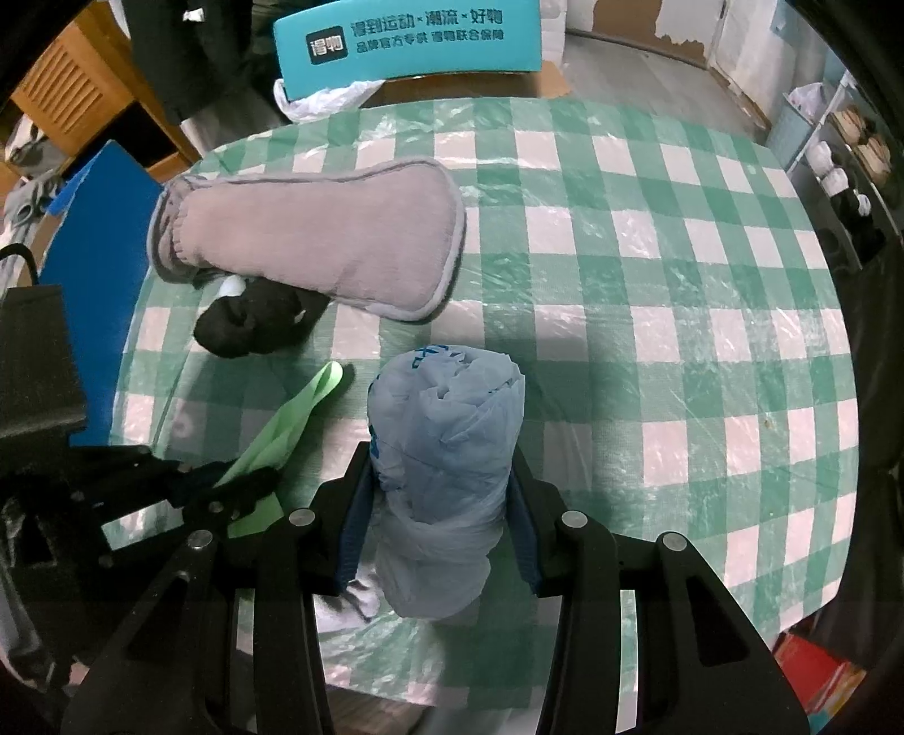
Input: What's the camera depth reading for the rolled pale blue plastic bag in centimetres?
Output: 8.2 centimetres
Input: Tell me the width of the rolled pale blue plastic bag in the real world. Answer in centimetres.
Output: 3.7 centimetres
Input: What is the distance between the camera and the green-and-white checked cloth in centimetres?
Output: 18.3 centimetres
